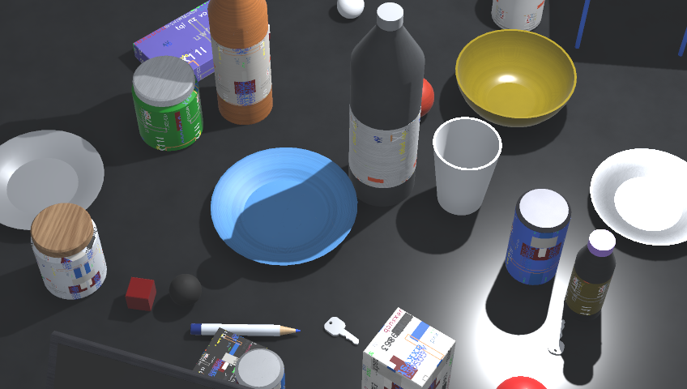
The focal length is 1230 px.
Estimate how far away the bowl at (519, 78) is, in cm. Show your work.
Physical size: about 16.3 cm
Edge pixels: (456, 78), (576, 78)
Size in pixels = 576 - 456 = 120 px
Distance from the camera = focal length * physical size / size in pixels = 1230 * 16.3 / 120 = 167.1 cm
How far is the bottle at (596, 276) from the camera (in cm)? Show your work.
Physical size: about 4.5 cm
Edge pixels: (573, 269), (610, 281)
Size in pixels = sqrt((610 - 573)^2 + (281 - 269)^2) = 39 px
Distance from the camera = focal length * physical size / size in pixels = 1230 * 4.5 / 39 = 141.9 cm
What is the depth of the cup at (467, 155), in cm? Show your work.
Physical size: about 12.5 cm
Edge pixels: (465, 118), (472, 212)
Size in pixels = sqrt((472 - 465)^2 + (212 - 118)^2) = 94 px
Distance from the camera = focal length * physical size / size in pixels = 1230 * 12.5 / 94 = 163.6 cm
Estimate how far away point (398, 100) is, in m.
1.451
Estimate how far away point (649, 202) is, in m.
1.618
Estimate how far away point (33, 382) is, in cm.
145.5
